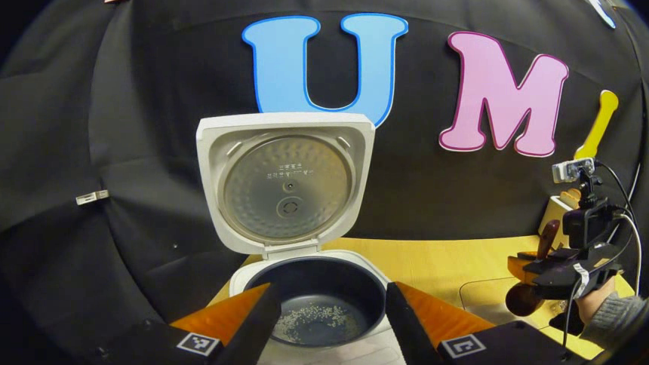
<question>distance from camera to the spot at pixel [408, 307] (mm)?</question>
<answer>About 107 millimeters</answer>
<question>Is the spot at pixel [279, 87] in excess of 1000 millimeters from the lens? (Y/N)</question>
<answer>N</answer>
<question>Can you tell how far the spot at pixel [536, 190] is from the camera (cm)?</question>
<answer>About 47.4 centimeters</answer>
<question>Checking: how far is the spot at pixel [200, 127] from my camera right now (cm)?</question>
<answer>About 25.3 centimeters</answer>
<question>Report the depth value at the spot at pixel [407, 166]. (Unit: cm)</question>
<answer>About 51.9 centimeters</answer>
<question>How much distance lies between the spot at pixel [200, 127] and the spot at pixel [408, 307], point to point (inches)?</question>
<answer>About 11.2 inches</answer>
